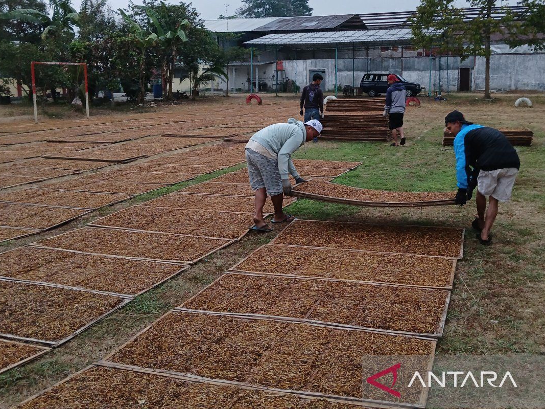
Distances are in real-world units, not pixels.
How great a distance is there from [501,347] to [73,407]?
2816 mm

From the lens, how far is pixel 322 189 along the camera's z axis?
6.96m

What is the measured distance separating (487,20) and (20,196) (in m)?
22.4

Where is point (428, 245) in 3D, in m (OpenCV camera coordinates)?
(1.67, 0.44, 6.03)

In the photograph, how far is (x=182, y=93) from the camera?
32621 mm

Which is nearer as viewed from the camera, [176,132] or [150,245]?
[150,245]

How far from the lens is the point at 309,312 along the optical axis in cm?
443

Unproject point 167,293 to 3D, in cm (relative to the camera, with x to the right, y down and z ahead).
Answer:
(-92, 78, 495)

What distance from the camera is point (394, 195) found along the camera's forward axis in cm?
692

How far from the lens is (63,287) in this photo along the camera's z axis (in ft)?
16.4

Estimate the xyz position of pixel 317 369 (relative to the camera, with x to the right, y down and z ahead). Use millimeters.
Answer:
(289, 1049, 3570)

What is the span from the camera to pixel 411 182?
9.11 metres

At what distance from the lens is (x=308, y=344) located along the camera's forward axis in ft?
12.8

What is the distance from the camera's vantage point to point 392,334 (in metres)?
4.03

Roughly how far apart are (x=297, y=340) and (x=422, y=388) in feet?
3.13

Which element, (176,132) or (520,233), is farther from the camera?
(176,132)

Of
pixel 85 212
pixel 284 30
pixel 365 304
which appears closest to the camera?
pixel 365 304

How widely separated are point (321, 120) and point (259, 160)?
7940 mm

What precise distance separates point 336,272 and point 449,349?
62.2 inches

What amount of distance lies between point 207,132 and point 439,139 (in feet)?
21.6

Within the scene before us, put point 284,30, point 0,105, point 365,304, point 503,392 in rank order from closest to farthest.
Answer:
point 503,392, point 365,304, point 0,105, point 284,30

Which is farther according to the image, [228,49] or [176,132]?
[228,49]

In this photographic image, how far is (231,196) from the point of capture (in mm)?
8371
